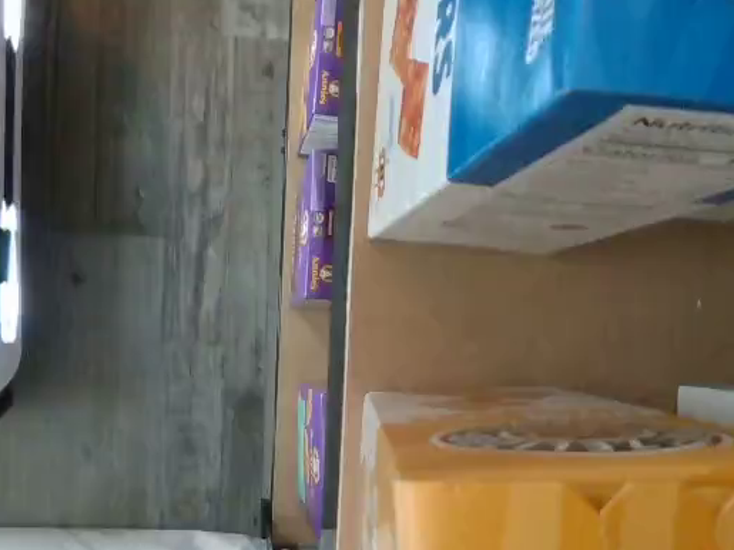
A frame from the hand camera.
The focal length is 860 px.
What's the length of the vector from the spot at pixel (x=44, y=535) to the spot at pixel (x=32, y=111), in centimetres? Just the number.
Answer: 48.3
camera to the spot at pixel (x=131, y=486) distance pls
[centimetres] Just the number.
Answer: 101.2
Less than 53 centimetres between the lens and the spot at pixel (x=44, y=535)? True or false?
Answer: false
